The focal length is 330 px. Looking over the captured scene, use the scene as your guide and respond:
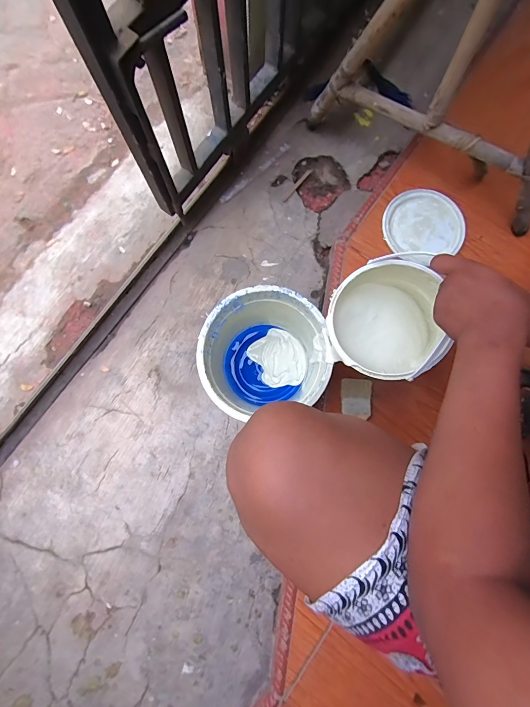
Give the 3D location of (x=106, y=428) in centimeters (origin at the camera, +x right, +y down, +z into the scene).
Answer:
(-34.7, 16.5, 72.2)

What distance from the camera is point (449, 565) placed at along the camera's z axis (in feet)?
0.688

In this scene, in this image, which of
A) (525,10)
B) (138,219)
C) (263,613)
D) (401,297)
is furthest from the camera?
(525,10)

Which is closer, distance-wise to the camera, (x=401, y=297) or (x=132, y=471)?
(x=401, y=297)

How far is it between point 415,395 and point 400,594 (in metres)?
0.497

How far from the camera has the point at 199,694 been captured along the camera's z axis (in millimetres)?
653

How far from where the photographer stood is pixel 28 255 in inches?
31.25

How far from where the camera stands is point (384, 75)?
87.8 centimetres

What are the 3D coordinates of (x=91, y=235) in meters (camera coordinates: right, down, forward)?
(-0.419, -0.285, 0.792)

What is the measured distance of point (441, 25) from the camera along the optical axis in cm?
91.5

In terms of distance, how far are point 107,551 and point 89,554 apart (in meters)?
0.038

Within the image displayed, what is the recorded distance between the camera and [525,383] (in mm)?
680

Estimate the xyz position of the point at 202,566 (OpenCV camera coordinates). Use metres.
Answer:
(-0.131, 0.442, 0.685)

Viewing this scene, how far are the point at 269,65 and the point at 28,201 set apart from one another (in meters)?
0.664

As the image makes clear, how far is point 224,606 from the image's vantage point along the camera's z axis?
26.40 inches

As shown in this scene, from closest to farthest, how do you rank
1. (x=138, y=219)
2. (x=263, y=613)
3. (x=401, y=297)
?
(x=401, y=297)
(x=263, y=613)
(x=138, y=219)

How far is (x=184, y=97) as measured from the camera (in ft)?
2.963

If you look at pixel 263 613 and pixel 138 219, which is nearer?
pixel 263 613

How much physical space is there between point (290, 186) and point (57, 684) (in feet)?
3.882

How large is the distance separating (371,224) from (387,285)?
230 mm

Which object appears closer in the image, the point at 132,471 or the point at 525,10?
the point at 132,471

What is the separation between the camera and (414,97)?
890mm

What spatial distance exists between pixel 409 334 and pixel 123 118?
55.9cm
